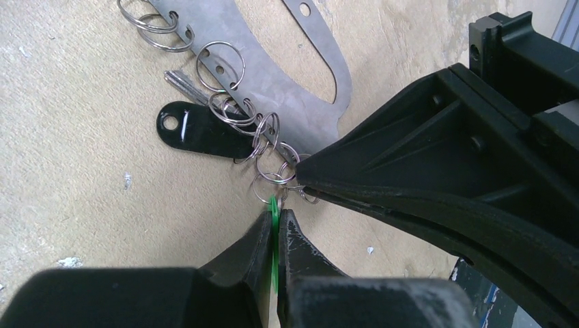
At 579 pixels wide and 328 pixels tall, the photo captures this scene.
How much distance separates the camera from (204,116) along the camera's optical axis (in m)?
0.139

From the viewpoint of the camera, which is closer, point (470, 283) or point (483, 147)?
point (483, 147)

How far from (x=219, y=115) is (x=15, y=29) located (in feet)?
0.258

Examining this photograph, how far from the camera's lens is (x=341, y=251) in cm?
18.5

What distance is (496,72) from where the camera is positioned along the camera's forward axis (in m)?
0.109

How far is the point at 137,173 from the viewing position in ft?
0.411

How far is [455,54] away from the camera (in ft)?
0.848

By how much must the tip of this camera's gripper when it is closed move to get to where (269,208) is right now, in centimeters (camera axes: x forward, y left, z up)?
(1.0, 0.5, 0.3)

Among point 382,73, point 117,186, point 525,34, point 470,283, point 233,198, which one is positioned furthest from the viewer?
point 470,283

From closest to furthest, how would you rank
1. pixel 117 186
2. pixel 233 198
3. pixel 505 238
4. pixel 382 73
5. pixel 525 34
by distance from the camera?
pixel 505 238 < pixel 525 34 < pixel 117 186 < pixel 233 198 < pixel 382 73

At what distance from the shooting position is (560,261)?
0.220 feet

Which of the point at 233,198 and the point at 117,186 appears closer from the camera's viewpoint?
the point at 117,186

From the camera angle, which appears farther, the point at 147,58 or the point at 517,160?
the point at 147,58

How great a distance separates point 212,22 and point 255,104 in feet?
0.147

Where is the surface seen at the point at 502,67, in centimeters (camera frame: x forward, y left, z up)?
(10.7, -7.7, 3.7)

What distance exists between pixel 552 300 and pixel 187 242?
0.134 metres

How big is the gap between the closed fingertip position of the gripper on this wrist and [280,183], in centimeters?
2.1

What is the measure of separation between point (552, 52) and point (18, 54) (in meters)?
0.181

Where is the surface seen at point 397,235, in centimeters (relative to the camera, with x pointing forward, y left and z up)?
(21.3, -7.5, -5.0)

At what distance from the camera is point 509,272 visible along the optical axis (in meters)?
0.092

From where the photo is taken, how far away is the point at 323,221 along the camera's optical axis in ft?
0.583

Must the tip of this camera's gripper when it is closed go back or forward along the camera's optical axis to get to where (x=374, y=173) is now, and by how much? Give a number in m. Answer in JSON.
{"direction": "back", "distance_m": 0.026}

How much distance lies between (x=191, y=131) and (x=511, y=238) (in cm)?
12.6

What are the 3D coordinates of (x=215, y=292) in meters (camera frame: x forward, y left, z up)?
(0.040, 0.011, -0.017)

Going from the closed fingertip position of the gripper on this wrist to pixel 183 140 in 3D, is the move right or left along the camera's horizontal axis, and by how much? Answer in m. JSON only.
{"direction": "left", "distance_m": 0.043}

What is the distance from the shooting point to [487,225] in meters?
0.083

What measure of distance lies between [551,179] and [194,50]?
0.471ft
